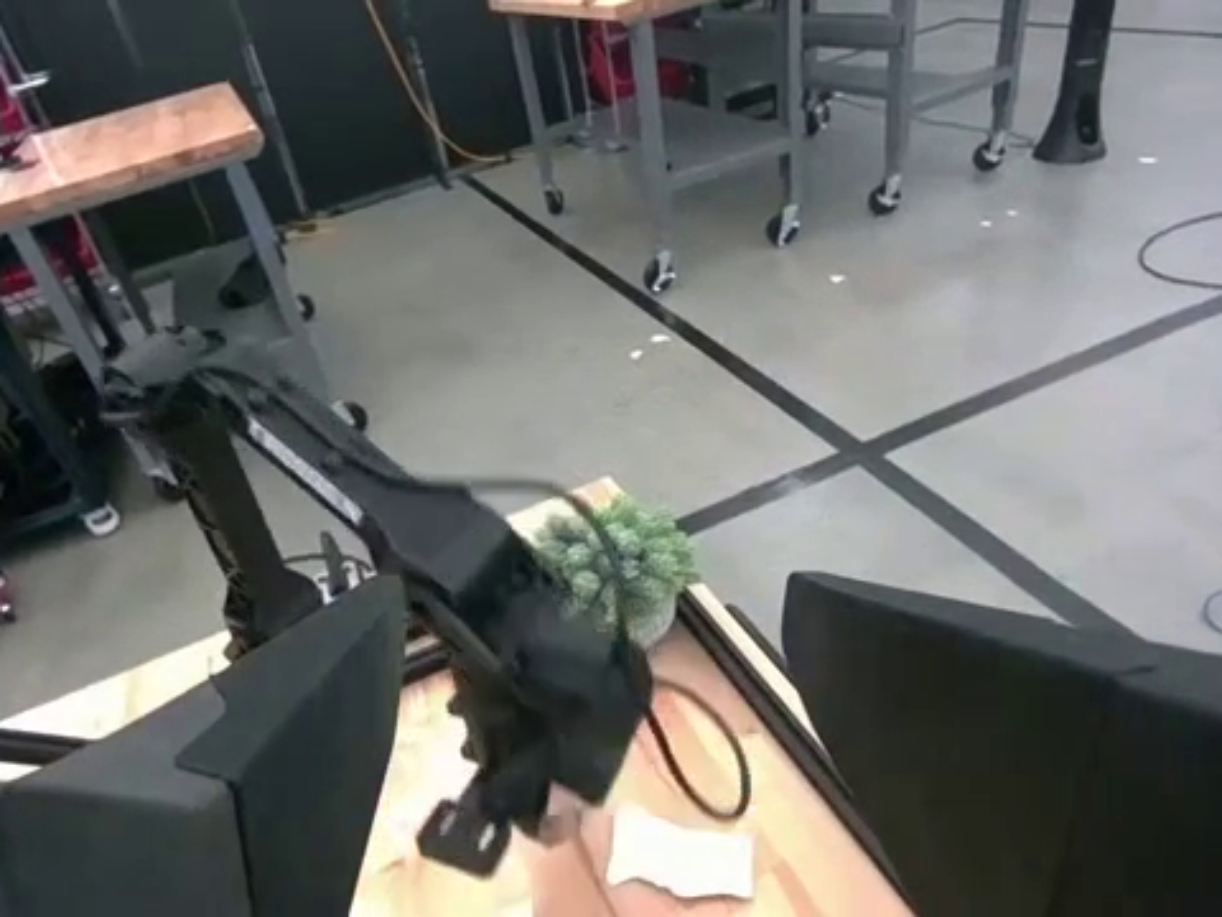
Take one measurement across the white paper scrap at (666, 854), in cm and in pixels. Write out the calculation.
Actual size ≈ 10.6 cm
Edges: (612, 844), (752, 870)
Apparent size = sqrt((752 - 612)^2 + (870 - 844)^2) = 142 px
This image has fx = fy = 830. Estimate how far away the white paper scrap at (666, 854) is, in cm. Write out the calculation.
Depth = focal length * actual size / apparent size = 830 * 10.6 / 142 = 62.0 cm
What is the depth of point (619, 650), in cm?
48.7
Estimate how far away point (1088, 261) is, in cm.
272.7
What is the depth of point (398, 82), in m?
4.577
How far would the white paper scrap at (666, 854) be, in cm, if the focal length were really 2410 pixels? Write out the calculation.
Depth = focal length * actual size / apparent size = 2410 * 10.6 / 142 = 179.9 cm
